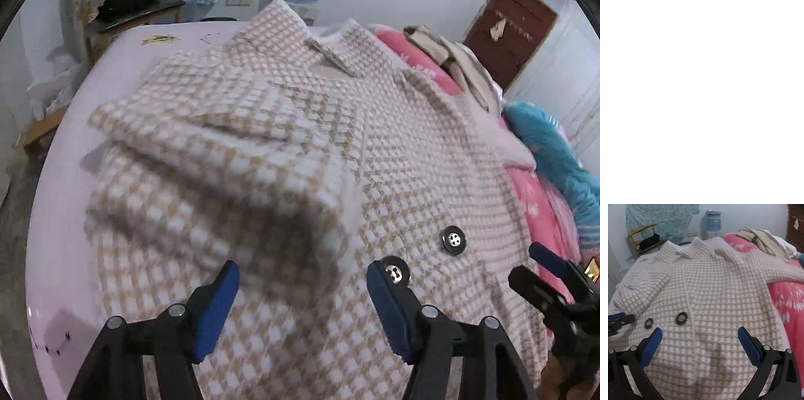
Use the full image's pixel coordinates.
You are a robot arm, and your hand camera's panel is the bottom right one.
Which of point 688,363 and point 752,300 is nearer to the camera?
point 688,363

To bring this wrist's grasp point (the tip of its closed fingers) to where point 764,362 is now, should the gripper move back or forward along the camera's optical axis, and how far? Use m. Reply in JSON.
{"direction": "back", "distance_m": 0.082}

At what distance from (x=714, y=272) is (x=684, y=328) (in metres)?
0.175

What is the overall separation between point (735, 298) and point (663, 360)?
17.6 cm

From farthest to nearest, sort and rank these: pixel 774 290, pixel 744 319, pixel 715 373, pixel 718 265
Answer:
pixel 718 265
pixel 774 290
pixel 744 319
pixel 715 373

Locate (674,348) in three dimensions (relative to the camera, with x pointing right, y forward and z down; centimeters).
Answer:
(-4.9, 12.7, 7.4)

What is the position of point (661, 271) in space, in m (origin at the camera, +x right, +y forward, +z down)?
(-0.149, 0.274, -0.103)

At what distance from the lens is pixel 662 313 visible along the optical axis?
0.172 m

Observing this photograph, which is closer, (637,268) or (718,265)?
(718,265)

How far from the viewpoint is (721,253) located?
0.285m

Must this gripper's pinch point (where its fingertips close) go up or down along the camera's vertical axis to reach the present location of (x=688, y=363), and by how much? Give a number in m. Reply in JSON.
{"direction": "down", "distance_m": 0.053}

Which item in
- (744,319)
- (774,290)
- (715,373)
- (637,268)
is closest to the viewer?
(715,373)

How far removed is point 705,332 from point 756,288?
144 mm

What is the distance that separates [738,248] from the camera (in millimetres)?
355

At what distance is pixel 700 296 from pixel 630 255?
1.764m

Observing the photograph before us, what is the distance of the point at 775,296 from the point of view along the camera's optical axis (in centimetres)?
19.8

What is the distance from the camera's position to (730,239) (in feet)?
1.377

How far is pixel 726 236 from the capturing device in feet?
1.485

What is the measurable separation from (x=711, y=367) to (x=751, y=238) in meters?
0.537

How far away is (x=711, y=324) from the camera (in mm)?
157

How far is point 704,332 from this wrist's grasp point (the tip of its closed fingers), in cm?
2.3

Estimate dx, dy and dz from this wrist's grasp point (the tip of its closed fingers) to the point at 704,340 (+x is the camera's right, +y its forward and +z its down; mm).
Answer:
(4, 11, 24)

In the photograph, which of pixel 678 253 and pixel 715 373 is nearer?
pixel 715 373

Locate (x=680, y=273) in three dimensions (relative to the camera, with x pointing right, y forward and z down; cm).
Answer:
(-7.4, 25.5, -8.5)

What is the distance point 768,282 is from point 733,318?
0.145 meters

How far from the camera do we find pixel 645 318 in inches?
6.64

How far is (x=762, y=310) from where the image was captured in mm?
154
